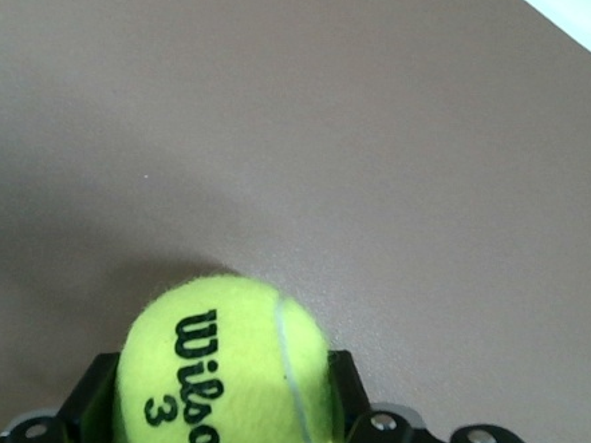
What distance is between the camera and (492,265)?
0.21 meters

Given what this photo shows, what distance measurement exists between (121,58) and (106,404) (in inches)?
4.70

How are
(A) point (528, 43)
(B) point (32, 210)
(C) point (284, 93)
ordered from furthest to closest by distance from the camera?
(A) point (528, 43), (C) point (284, 93), (B) point (32, 210)

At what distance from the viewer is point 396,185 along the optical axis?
0.20 m

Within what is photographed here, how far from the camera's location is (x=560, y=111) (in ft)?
0.73

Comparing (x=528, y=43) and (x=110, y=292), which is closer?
(x=110, y=292)

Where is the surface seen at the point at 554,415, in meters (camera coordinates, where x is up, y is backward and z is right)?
(-0.075, -0.208, 0.099)

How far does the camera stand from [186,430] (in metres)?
0.13

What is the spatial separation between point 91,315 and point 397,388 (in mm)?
113

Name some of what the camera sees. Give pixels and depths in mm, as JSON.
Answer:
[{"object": "yellow-green tennis ball", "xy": [225, 398], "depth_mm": 131}]

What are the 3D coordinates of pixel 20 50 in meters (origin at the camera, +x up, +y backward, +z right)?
(0.061, -0.176, -0.098)

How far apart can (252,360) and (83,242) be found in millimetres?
78

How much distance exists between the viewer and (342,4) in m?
0.20

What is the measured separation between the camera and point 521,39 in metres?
0.22

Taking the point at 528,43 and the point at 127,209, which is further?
the point at 528,43

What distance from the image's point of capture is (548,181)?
218mm

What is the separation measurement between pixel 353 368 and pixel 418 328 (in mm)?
54

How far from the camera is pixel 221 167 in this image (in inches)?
7.40
